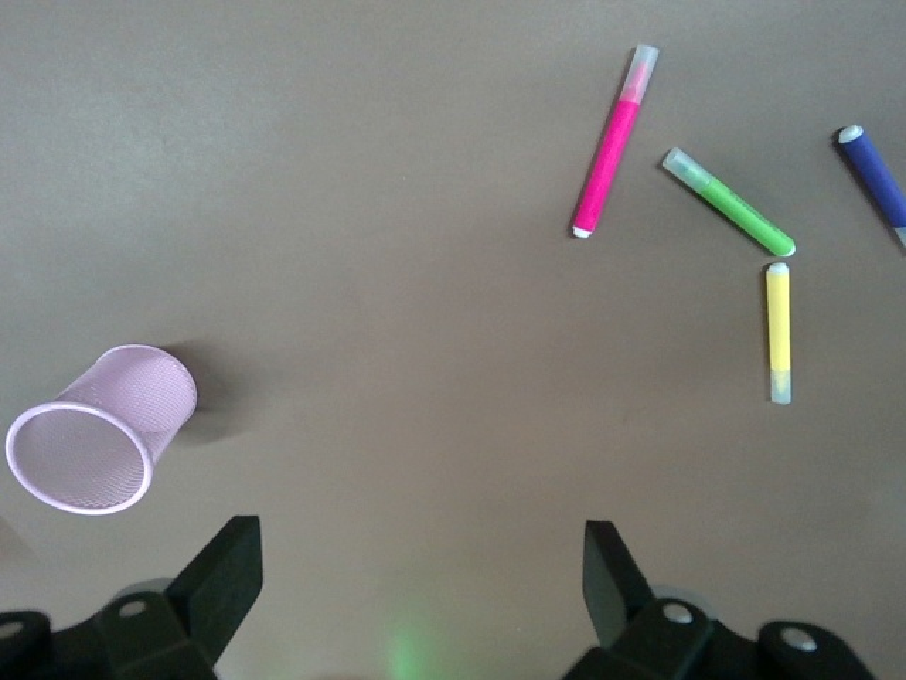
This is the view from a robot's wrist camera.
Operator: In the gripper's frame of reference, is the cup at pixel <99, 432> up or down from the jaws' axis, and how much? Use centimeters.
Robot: The gripper's vertical error to the cup at pixel <99, 432>, expressed in its own frame, is 3.0 cm down.
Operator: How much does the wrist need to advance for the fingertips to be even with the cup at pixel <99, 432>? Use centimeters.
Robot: Roughly 26.7 cm ahead of the tips.
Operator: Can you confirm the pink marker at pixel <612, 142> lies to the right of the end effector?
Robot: yes
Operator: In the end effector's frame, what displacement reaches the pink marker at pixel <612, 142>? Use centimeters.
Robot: The gripper should go 12.0 cm to the right, 18.6 cm up and 23.9 cm forward.
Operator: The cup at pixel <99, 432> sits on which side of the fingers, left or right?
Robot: For the cup at pixel <99, 432>, it's left.
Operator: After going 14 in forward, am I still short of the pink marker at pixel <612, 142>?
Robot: no
